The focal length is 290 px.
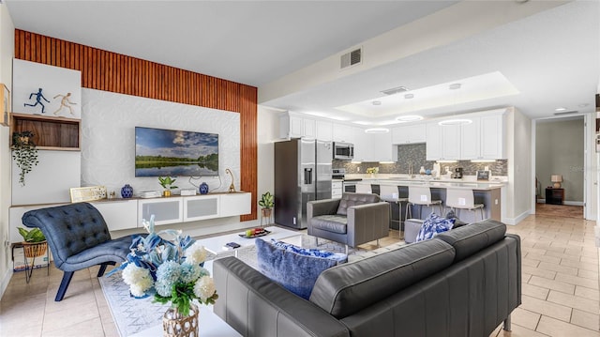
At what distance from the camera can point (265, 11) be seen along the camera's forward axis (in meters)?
3.15

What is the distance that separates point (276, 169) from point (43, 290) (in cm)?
415

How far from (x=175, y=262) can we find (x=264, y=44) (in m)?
3.51

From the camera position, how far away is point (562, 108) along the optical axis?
6141mm

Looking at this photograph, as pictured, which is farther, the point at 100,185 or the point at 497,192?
the point at 497,192

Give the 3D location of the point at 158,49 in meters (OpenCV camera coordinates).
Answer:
(-2.02, -1.71, 4.17)

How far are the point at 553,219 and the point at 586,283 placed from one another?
178 inches

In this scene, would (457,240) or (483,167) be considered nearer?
(457,240)

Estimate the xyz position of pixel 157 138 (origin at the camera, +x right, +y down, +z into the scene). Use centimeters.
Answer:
(-231, -48, 469)

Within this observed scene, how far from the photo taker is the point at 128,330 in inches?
87.0

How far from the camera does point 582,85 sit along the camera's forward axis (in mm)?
4449

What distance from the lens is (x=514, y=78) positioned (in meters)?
4.18

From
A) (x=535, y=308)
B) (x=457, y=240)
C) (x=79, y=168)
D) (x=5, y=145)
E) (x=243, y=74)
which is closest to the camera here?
(x=457, y=240)

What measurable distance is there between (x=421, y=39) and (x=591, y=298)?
3.01 m

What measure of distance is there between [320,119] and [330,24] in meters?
3.56

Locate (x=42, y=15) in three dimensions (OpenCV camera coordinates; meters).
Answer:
(-2.92, -1.74, 3.30)

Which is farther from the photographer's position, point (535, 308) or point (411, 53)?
point (411, 53)

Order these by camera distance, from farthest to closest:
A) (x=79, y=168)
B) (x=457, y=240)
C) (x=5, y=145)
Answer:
1. (x=79, y=168)
2. (x=5, y=145)
3. (x=457, y=240)

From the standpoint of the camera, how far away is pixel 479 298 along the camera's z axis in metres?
1.73

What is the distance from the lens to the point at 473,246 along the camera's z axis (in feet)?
5.93

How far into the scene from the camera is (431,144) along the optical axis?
23.9 ft

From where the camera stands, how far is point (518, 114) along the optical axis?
6.39m

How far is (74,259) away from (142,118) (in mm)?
2599
